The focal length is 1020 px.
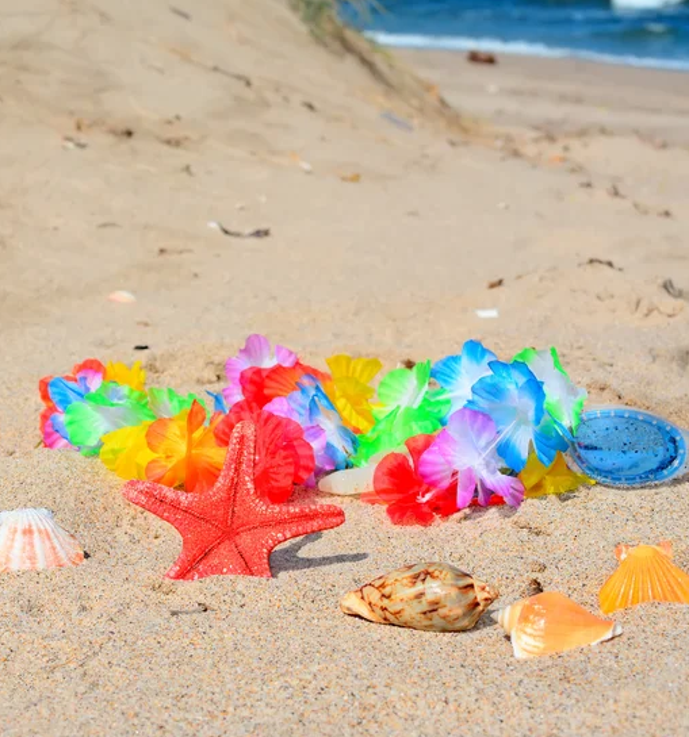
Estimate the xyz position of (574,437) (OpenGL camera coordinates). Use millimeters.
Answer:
(609, -183, -2682)

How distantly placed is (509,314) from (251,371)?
147cm

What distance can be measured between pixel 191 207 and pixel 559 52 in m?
10.8

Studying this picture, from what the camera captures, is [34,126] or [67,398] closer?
[67,398]

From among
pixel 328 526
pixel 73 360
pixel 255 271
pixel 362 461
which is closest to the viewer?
pixel 328 526

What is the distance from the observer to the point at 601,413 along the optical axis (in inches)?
111

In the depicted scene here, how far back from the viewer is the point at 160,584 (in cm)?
218

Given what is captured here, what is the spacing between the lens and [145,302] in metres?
4.13

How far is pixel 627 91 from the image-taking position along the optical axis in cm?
1145

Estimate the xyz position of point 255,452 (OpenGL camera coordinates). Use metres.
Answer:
(-0.20, -0.19, -2.32)

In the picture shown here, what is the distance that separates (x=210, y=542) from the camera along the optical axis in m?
2.23

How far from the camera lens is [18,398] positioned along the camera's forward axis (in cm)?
323

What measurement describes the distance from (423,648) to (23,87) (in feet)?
16.1

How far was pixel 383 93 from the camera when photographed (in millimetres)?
8146

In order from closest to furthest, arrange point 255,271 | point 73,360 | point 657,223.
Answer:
point 73,360
point 255,271
point 657,223

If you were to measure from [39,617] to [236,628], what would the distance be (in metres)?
0.40

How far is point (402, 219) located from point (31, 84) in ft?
7.82

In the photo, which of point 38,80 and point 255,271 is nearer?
point 255,271

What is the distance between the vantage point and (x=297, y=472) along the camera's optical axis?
2.57m

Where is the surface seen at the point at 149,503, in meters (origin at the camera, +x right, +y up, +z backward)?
(-0.43, -0.30, -2.25)

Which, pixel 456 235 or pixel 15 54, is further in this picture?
pixel 15 54

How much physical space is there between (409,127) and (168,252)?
315cm

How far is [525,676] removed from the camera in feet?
6.00
